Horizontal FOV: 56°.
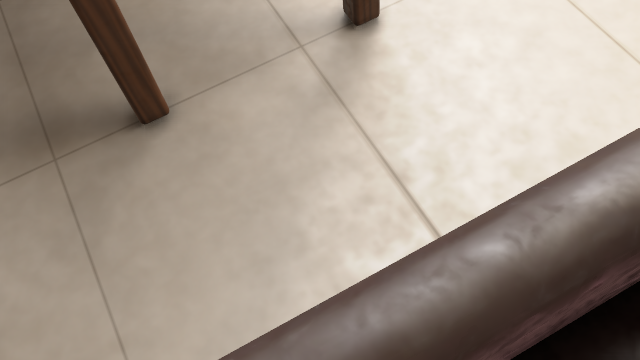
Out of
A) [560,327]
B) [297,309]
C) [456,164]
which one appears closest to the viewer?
[560,327]

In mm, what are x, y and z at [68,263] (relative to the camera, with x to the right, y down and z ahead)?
(-488, 162, 1159)

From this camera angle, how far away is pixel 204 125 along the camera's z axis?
1301mm

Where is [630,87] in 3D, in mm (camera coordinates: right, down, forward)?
(654, -195, 1256)

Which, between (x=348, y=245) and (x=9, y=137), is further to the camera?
(x=9, y=137)

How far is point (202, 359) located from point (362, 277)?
1.042ft

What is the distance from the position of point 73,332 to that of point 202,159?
1.362 ft

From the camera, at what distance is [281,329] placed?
1.523 feet

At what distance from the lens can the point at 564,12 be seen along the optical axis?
1378mm

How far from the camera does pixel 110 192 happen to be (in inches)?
48.59

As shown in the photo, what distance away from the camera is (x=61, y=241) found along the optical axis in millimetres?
1185

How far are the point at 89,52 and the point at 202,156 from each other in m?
0.443

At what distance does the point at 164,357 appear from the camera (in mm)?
1050

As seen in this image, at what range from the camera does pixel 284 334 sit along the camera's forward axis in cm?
45.5

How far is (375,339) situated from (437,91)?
3.071 feet

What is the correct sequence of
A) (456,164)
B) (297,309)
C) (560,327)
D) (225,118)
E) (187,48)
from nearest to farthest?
(560,327) → (297,309) → (456,164) → (225,118) → (187,48)

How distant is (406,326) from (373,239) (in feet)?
2.265

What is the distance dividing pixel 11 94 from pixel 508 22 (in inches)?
45.99

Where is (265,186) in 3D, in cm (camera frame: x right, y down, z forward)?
(-11.0, 1.3, 121.0)

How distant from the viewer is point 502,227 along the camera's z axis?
0.476 m

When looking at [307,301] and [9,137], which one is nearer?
[307,301]

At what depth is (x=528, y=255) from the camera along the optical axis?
1.510ft
